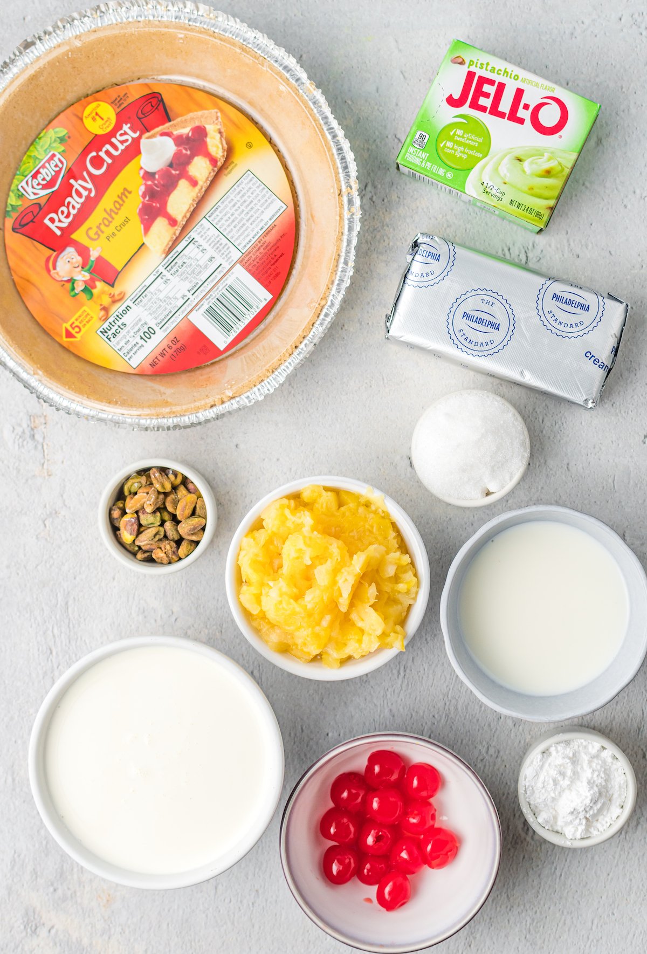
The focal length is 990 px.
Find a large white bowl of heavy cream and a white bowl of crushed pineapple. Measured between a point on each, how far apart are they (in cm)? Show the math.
Large white bowl of heavy cream: pixel (157, 762), depth ≈ 53.3 cm
White bowl of crushed pineapple: pixel (327, 577), depth ≈ 51.1 cm
Gap across the image ≈ 13.7 cm
Depth gap = 53.3 - 51.1 = 2.2 cm
Total distance = √(gap across the image² + depth gap²) = √(13.7² + 2.2²) = 13.9 cm
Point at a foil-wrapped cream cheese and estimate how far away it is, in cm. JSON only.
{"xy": [507, 320], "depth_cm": 54.1}
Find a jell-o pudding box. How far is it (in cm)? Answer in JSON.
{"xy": [498, 136], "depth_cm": 54.2}
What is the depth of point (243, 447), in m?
0.582
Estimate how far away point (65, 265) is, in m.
0.550
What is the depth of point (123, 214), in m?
0.551
